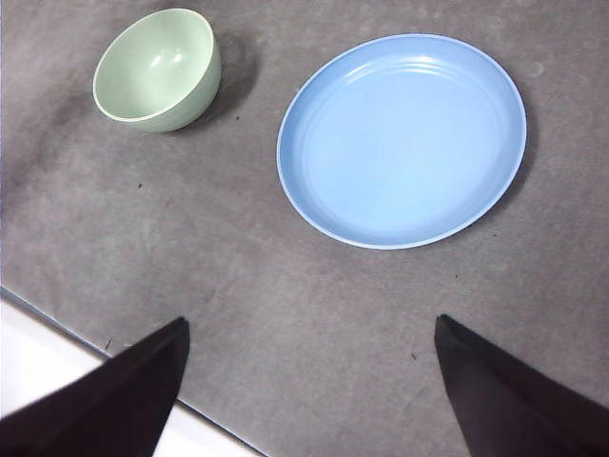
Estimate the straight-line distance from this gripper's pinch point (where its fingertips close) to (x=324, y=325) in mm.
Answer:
219

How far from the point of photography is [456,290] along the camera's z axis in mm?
319

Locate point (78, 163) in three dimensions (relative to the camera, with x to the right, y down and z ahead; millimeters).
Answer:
(-261, -71, 481)

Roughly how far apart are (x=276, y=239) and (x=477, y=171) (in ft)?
0.575

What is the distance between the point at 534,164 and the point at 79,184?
0.446m

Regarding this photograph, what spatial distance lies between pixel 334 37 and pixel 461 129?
17.2 centimetres

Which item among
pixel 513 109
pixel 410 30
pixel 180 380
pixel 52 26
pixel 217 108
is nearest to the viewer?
pixel 180 380

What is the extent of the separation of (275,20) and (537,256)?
359mm

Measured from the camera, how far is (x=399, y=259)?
0.339 metres

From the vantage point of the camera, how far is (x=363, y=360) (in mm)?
320

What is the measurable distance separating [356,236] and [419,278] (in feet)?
0.190

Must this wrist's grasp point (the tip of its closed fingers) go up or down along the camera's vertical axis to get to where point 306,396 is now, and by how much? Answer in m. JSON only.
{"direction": "down", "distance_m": 0.097}

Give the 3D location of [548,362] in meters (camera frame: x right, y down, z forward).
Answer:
(0.157, 0.090, 0.286)

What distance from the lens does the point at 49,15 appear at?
606 mm

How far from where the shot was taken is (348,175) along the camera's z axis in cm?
37.6

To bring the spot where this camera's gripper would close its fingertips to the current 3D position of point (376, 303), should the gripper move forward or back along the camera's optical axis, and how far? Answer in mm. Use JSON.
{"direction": "forward", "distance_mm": 209}

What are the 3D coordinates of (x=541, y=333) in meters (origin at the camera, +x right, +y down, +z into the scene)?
(0.156, 0.072, 0.293)

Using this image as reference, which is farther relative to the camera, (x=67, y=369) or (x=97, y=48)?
(x=97, y=48)

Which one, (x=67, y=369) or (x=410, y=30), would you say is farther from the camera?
(x=410, y=30)

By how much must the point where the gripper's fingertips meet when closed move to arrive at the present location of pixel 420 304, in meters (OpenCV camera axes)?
(0.080, 0.028, 0.199)

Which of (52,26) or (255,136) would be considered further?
(52,26)

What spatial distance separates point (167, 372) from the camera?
106mm

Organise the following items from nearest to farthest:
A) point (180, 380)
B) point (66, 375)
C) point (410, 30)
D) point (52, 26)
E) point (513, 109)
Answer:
point (180, 380)
point (513, 109)
point (66, 375)
point (410, 30)
point (52, 26)

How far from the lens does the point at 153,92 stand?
46.9cm

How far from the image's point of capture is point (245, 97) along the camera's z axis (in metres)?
0.447

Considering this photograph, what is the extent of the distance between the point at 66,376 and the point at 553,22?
534mm

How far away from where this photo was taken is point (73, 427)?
73 mm
